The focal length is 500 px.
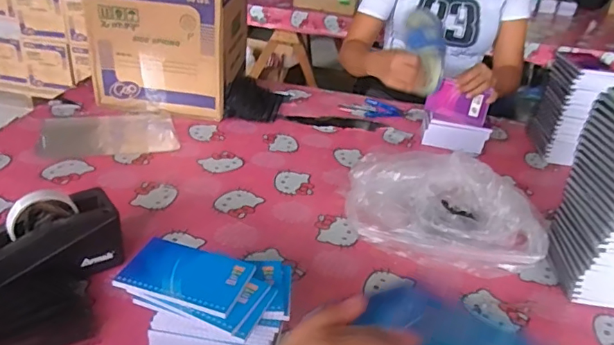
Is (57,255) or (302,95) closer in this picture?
(57,255)

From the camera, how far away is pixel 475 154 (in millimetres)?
1143

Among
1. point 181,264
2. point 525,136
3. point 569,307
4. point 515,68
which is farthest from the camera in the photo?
point 515,68

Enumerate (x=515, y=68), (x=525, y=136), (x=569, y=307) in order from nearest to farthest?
(x=569, y=307)
(x=525, y=136)
(x=515, y=68)

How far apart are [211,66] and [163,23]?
13.2 centimetres

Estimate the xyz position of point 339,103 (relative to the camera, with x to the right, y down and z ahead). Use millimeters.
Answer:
(87, -181, 1325)

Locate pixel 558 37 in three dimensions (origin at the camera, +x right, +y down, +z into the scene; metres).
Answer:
(1.167, -0.630, 2.342)

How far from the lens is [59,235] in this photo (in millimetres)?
650

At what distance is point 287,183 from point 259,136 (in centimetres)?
20.7

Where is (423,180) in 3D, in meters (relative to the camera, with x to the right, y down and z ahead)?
(0.180, 0.012, 0.783)

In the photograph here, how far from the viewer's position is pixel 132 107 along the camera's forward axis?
117.8cm

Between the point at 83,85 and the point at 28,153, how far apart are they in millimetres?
298

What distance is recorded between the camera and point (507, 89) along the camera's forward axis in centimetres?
140.4

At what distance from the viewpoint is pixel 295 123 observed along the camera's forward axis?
1.208 metres

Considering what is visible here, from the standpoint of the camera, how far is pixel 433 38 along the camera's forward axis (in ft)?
3.592

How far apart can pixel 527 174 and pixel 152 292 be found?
89.6 cm

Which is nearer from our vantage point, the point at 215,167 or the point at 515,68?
the point at 215,167

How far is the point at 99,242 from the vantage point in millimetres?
677

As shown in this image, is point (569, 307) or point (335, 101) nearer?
point (569, 307)

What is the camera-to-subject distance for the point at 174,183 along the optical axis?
36.19 inches

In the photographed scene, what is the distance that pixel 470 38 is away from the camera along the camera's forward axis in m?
1.289

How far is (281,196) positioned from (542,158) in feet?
2.070

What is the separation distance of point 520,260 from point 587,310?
0.112 m
